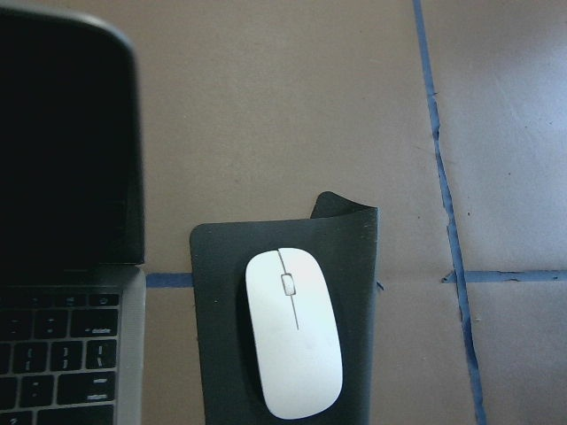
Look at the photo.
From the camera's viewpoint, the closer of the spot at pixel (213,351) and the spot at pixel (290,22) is the spot at pixel (213,351).
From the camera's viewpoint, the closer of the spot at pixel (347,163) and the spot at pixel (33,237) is the spot at pixel (33,237).
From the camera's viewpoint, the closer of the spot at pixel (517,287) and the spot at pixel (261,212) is the spot at pixel (261,212).
